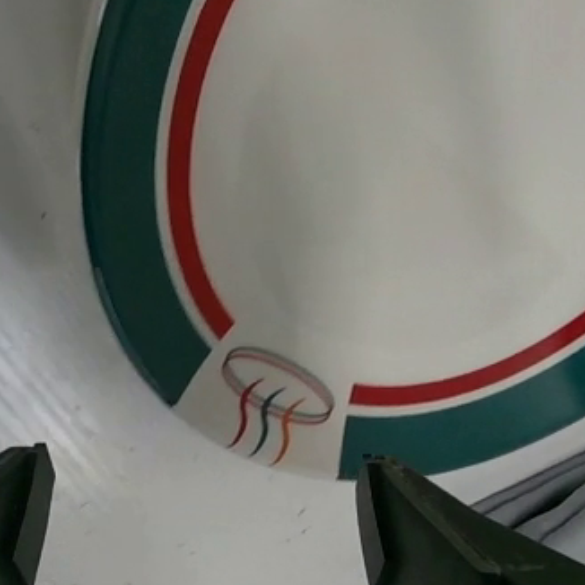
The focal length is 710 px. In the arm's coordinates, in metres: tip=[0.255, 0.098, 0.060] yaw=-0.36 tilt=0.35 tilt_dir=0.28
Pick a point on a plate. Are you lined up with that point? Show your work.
Plate: pixel (524, 126)
Where the gripper would land: (167, 378)
Gap right in the picture: about 0.098 m
Gap up in the picture: about 0.047 m
Picture right, in the arm's axes = (cos(yaw), sin(yaw)) = (cos(-0.36), sin(-0.36)) = (0.936, -0.352)
Picture up, in the arm's axes = (-sin(yaw), cos(yaw)) = (0.352, 0.936)
Move = gap right * picture right + gap up * picture up = 0.098 * (0.936, -0.352) + 0.047 * (0.352, 0.936) = (0.108, 0.009) m
Goal = tip + move = (0.255, 0.098) + (0.108, 0.009) = (0.363, 0.107) m
Distance to move = sqrt(0.108^2 + 0.009^2) = 0.108 m
Lined up (within 0.02 m)? 0.108 >= 0.02, so no
